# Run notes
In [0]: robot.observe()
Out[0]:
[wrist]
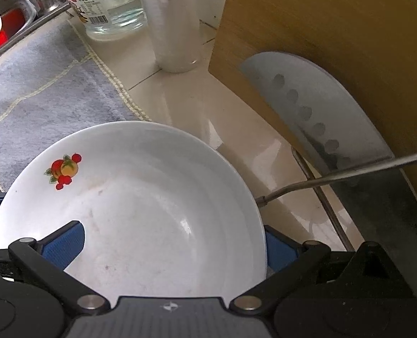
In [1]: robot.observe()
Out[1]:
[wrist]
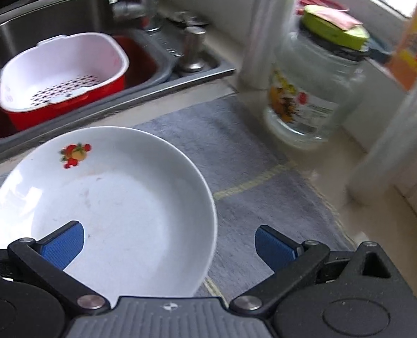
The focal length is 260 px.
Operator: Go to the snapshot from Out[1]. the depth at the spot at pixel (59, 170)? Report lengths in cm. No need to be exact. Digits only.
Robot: 22
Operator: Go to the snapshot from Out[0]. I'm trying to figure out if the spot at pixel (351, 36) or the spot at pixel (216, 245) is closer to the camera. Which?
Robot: spot at pixel (351, 36)
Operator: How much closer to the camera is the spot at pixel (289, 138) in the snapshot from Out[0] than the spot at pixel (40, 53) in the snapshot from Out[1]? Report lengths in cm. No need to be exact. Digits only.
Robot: 24
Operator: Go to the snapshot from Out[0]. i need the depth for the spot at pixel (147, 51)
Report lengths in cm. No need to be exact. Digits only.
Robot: 26
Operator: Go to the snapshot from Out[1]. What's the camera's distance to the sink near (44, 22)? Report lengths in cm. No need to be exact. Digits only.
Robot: 60
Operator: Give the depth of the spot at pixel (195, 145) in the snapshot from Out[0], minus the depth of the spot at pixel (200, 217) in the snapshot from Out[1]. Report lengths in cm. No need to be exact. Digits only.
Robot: -5
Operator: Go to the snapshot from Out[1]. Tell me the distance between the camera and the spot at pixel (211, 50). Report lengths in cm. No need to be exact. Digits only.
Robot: 41
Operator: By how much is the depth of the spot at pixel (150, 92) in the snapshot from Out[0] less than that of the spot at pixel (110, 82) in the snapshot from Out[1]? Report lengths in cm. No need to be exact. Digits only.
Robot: 9
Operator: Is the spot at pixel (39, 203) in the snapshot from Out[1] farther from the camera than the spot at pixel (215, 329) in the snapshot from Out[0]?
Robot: yes
